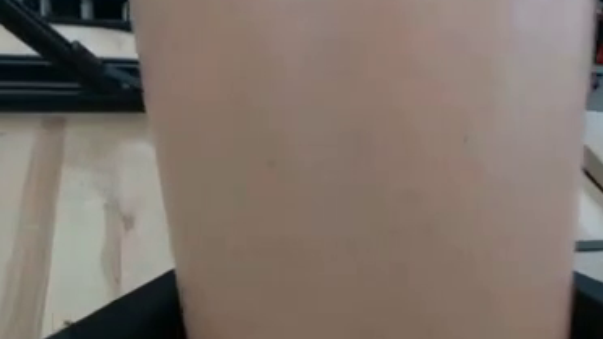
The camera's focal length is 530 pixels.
Operator: How far away from the viewer does the point at (245, 46) sit? (in mm) Reply in plain English.
Robot: The point at (245, 46) sits about 62 millimetres away.
Operator: Find the distance between the point at (239, 205) and the camera. (in mm) Reply in plain English.
Robot: 67 millimetres, roughly.
Operator: Say the depth of the point at (130, 72). (in mm) Reply in plain English.
Robot: Around 545 millimetres.
Operator: Work out how far the point at (109, 177) is from the camera's viewpoint. (in mm) Reply in plain English.
Robot: Approximately 448 millimetres.
Operator: Compare the depth of the point at (17, 210) and the point at (595, 143); which is closer to the camera? Reply in plain English.
Robot: The point at (595, 143) is in front.
Operator: Work out how far the point at (535, 330) is from the camera's viewpoint. (in mm) Reply in plain English.
Robot: It's about 71 millimetres away.
